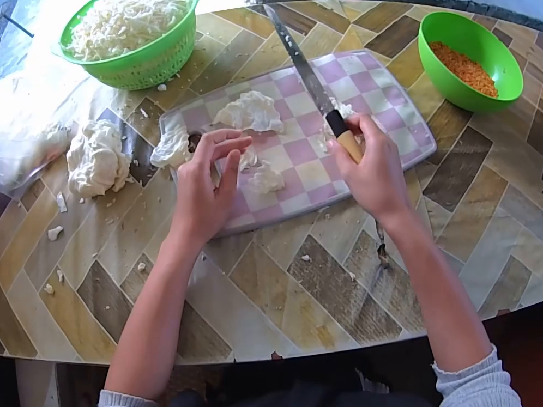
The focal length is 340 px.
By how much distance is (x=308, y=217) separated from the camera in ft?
1.358

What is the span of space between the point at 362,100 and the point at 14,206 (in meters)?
0.568

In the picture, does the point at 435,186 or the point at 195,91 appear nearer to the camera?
the point at 435,186

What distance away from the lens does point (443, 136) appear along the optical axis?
1.511 ft

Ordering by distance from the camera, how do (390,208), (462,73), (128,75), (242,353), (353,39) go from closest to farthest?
(390,208)
(242,353)
(128,75)
(462,73)
(353,39)

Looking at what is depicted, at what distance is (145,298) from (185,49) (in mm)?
354

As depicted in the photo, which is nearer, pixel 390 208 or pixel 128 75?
pixel 390 208

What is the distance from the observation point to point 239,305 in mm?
375

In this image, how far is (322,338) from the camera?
1.183 ft

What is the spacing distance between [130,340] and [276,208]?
22.7cm

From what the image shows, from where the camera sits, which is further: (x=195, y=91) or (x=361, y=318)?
(x=195, y=91)

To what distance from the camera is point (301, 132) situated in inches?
17.64

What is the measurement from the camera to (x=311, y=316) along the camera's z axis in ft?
1.215

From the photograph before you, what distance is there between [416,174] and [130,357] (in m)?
0.425

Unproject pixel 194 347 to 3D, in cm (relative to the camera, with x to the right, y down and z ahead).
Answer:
(-8.5, 16.7, 35.7)

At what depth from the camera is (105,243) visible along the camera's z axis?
402mm

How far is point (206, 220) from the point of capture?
1.133ft

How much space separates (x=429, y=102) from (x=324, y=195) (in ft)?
0.829

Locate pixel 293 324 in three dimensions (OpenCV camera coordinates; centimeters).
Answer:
(2.8, 13.7, 36.6)

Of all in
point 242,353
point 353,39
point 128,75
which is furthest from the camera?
point 353,39

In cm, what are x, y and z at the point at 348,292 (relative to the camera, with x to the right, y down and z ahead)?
(9.3, 10.3, 38.0)

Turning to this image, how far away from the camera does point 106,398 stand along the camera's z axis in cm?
27.7

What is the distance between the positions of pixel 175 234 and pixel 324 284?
0.180m
